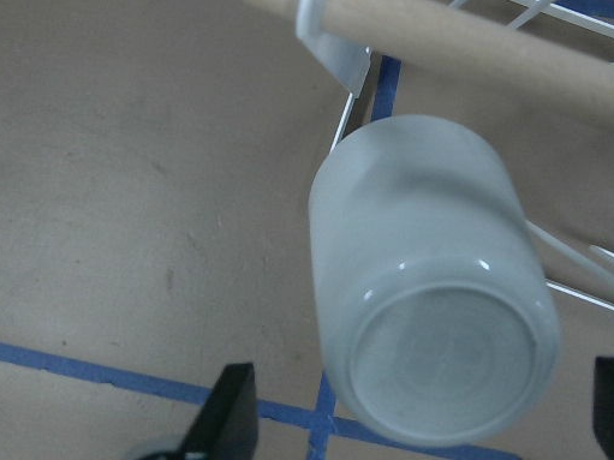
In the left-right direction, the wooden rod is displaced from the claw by 0.2 cm right.
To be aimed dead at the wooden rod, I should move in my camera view up.
